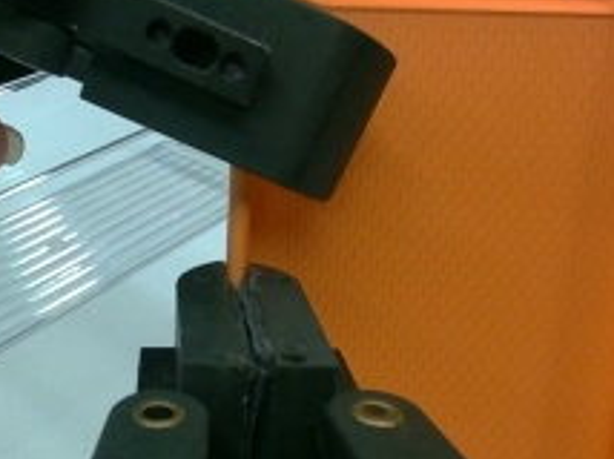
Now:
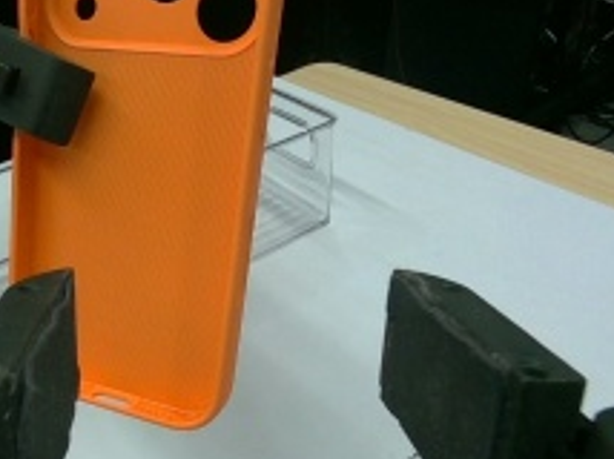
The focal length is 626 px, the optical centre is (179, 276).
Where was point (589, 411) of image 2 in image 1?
hidden
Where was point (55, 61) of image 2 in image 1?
moved
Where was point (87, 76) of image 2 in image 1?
moved
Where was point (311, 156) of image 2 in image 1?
hidden
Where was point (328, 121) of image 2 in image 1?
hidden
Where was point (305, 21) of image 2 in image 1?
hidden
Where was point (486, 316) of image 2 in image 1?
on the gripper
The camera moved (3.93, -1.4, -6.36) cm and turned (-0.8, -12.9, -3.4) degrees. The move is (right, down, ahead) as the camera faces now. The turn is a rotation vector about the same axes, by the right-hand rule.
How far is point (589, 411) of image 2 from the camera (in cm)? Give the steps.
Match in image 1: hidden, so can't triangulate
Depth by eye ≈ 27.3 cm
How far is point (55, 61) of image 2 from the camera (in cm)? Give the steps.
Match in image 1: it moved, so can't triangulate
Depth by eye ≈ 16.6 cm
